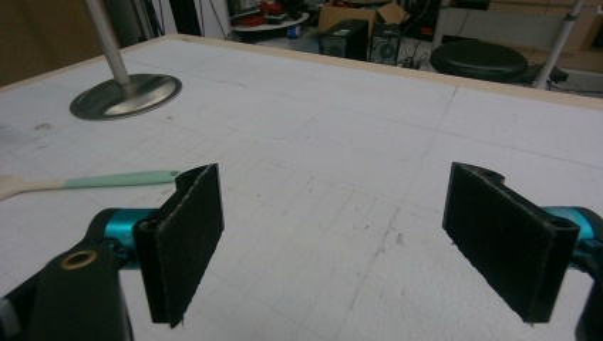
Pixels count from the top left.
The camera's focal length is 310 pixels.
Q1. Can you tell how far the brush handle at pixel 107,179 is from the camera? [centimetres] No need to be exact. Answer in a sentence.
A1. The distance between the lens and the brush handle at pixel 107,179 is 29 centimetres.

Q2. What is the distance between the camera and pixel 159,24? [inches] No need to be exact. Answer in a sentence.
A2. Seen from the camera, pixel 159,24 lies at a depth of 52 inches.

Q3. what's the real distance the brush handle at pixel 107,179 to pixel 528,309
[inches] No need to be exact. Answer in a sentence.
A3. The straight-line distance between the brush handle at pixel 107,179 and pixel 528,309 is 13 inches.

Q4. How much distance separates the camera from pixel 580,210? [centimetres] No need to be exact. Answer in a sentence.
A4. From the viewpoint of this photo, pixel 580,210 is 8 centimetres away.

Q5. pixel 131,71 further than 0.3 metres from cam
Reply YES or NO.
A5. YES

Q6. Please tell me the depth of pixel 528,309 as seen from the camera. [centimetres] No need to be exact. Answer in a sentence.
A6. In camera coordinates, pixel 528,309 has a depth of 7 centimetres.

